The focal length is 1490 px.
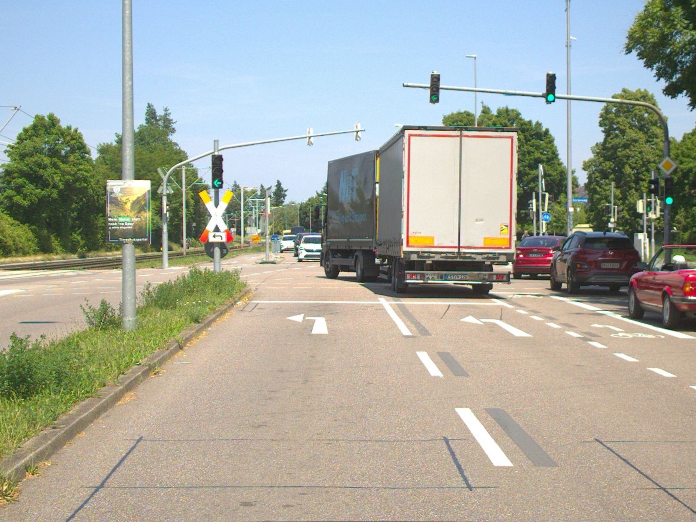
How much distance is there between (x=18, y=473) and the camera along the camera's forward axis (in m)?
8.55

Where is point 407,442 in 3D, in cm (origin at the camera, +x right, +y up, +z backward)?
(44, -132, -1090)

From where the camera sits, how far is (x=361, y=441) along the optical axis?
35.9 feet

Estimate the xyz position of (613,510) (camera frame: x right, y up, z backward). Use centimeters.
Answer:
(148, -138, -832)

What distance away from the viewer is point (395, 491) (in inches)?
347

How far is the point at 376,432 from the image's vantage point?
11468mm

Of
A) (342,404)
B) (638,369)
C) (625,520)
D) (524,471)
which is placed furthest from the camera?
(638,369)

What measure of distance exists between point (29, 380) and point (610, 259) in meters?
25.5

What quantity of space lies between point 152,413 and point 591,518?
17.2 ft

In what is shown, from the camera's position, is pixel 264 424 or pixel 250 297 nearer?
pixel 264 424

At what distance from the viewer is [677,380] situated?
617 inches

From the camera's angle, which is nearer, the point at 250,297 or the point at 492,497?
the point at 492,497

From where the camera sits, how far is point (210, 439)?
35.8 feet

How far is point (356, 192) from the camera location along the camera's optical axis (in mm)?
45734

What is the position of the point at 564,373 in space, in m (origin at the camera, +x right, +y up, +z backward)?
(2.37, -1.22, -16.35)

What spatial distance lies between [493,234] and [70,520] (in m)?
25.2

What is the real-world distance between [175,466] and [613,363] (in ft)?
29.1

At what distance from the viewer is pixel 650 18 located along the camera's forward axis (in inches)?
1521

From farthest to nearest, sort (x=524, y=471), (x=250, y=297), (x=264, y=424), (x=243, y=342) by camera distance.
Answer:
1. (x=250, y=297)
2. (x=243, y=342)
3. (x=264, y=424)
4. (x=524, y=471)

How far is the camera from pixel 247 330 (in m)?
22.2

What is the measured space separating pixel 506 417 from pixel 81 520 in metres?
5.18

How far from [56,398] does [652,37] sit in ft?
92.5

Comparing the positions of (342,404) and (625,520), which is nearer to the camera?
(625,520)
